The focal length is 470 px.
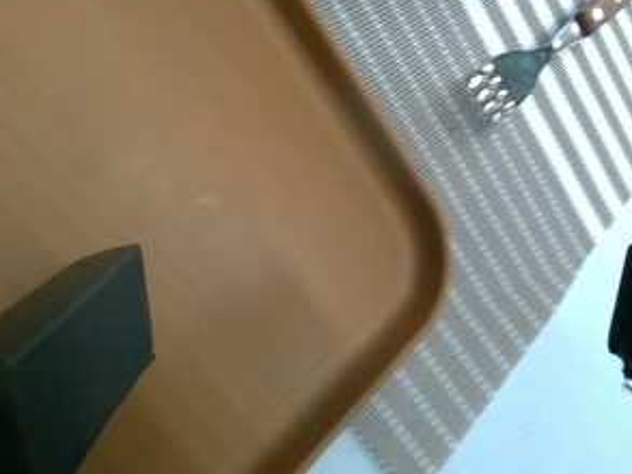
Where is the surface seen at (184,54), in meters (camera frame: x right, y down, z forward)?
(-0.038, -0.053, 0.137)

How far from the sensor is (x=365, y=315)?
15.6 centimetres

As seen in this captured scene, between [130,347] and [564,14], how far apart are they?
256 millimetres

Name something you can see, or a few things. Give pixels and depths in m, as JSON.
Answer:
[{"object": "fork", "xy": [510, 76], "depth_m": 0.202}]

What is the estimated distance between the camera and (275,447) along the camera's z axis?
13.7 centimetres

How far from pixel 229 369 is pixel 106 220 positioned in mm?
53

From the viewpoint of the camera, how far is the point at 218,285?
135 millimetres

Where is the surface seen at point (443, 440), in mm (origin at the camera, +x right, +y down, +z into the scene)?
(46, 74, 169)

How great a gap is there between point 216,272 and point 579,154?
18.8 cm

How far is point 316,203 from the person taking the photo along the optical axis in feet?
0.497

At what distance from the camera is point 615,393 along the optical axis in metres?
0.219

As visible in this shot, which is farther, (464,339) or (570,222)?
(570,222)

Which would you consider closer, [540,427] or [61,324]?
[61,324]

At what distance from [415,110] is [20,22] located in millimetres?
127

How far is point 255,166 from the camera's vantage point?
14.4 cm

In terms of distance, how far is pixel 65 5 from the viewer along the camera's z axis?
0.125 m

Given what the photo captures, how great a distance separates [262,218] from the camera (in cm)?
14.3

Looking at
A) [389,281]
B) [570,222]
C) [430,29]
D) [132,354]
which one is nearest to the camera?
[132,354]
